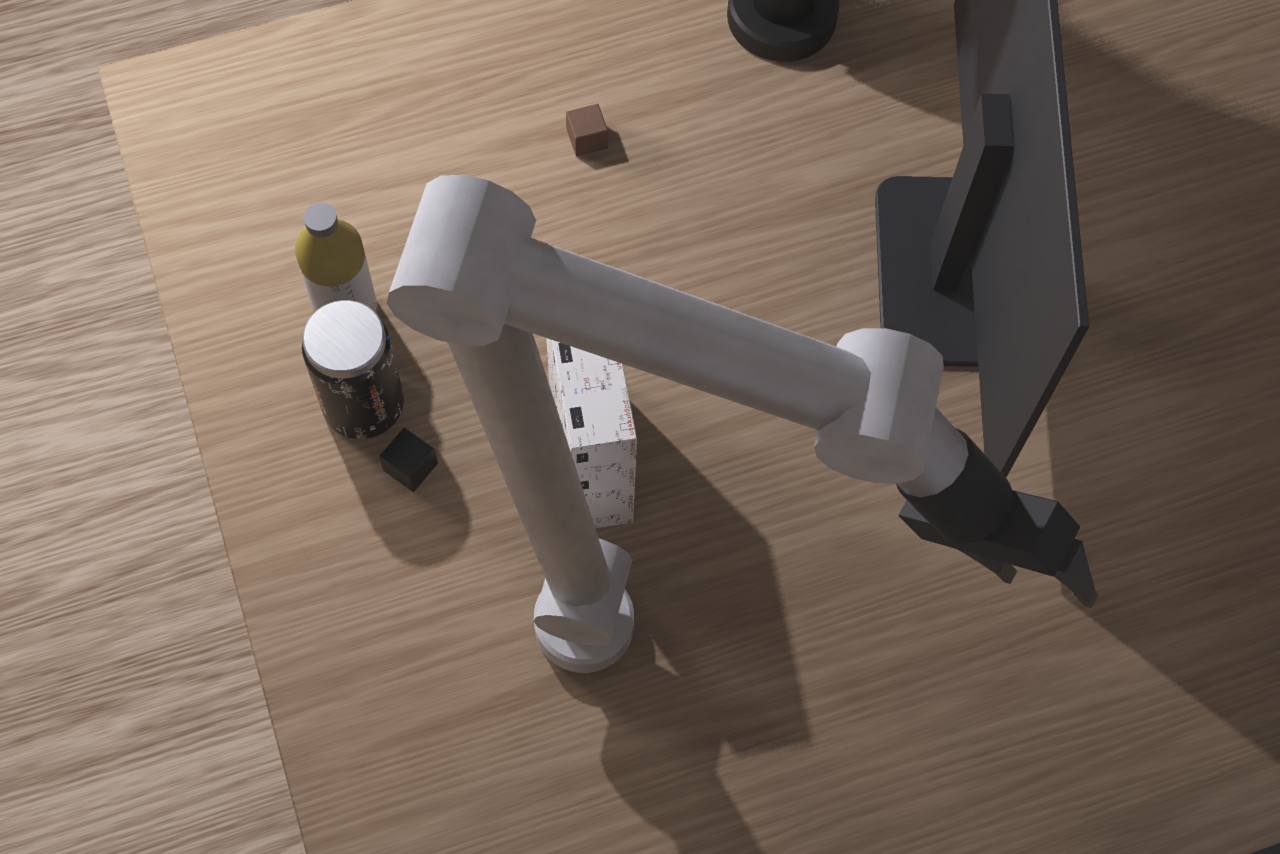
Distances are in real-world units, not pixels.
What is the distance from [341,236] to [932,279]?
604 mm

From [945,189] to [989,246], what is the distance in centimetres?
21.3

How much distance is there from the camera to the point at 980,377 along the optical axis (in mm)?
1699

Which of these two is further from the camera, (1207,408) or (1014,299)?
(1207,408)

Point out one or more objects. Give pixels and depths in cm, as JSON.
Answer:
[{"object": "monitor", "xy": [995, 226], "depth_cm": 164.6}, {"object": "cube", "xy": [587, 130], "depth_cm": 185.8}]

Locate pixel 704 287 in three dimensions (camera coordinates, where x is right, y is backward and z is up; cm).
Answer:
(6.7, -182.6, 14.4)

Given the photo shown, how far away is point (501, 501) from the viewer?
172.6cm

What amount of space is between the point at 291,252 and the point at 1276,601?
1.041 meters

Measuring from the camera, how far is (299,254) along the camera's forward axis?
1.674 metres

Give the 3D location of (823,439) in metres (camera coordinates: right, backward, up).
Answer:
(0.117, -1.128, -0.008)

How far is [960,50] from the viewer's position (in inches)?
72.42

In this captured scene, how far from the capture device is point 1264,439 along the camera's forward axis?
1769 mm

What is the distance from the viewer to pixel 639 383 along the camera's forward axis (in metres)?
1.780

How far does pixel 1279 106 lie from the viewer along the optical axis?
1931 millimetres

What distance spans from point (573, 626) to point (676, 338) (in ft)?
1.735

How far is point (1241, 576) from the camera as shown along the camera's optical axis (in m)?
1.709

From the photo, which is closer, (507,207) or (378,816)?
(507,207)

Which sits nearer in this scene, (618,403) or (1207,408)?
(618,403)
